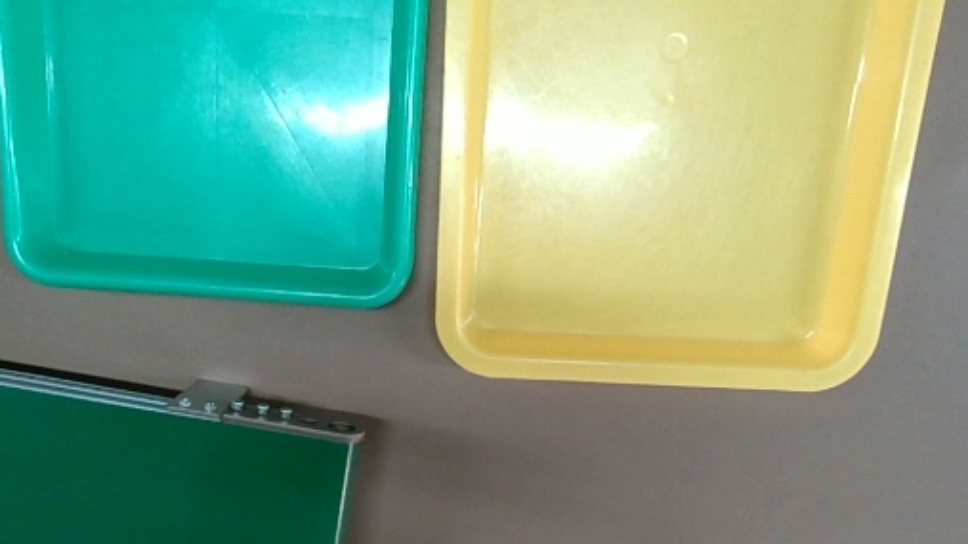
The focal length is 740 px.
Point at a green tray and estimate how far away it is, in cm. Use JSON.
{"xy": [209, 83], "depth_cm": 44.6}
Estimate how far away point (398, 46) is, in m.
0.428
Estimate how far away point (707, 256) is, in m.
0.456
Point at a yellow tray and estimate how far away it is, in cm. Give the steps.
Location: (684, 104)
Edges: (442, 141), (912, 157)
Apparent span = sqrt((912 - 442)**2 + (157 - 141)**2) = 470 px
True span ~ 26.3 cm
Distance from the camera = focal length * true span / apparent span = 740 * 26.3 / 470 = 41.4 cm
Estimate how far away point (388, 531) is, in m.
0.515
